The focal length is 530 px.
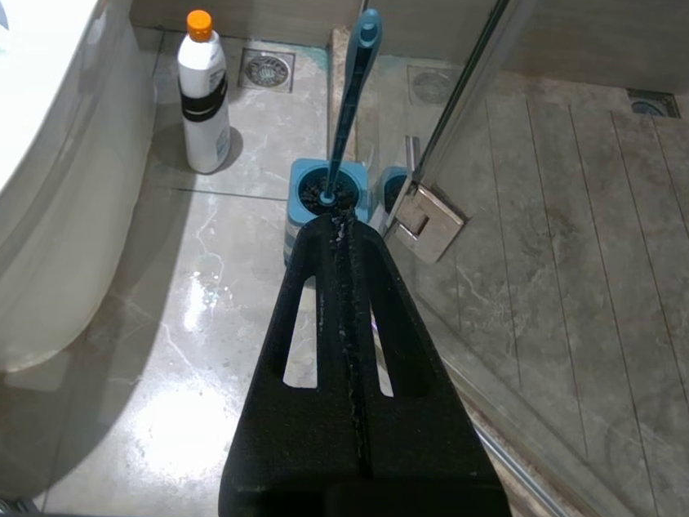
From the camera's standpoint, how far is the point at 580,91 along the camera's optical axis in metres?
0.35

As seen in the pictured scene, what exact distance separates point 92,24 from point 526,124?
0.38 metres

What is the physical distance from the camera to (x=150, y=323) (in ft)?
2.42

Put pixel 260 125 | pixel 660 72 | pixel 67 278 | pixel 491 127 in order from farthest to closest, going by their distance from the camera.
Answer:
pixel 260 125, pixel 67 278, pixel 491 127, pixel 660 72

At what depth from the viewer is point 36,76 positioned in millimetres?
411

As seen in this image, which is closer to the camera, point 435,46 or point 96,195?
point 435,46

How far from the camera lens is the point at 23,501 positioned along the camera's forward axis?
595 mm

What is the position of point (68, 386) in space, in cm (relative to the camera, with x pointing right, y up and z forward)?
(-37.7, -17.5, 67.8)

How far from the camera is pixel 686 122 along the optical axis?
1.134ft

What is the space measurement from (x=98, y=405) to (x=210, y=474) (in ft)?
0.58

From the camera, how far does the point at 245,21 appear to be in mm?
973

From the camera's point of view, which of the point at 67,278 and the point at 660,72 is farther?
the point at 67,278

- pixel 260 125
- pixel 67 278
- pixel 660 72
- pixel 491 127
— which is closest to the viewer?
pixel 660 72

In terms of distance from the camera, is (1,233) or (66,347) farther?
(66,347)

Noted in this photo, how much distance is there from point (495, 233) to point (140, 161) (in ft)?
1.97

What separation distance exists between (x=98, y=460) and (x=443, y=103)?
59.4cm

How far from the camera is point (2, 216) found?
0.38 m

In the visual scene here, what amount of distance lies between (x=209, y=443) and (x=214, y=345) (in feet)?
0.45

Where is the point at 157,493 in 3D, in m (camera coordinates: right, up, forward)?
(-0.238, -0.300, 0.645)

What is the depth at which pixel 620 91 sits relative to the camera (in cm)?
33.4

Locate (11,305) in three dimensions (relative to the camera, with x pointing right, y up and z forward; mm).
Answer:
(-338, -48, 498)

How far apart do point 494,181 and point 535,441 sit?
0.41m

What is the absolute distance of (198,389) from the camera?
2.343 ft
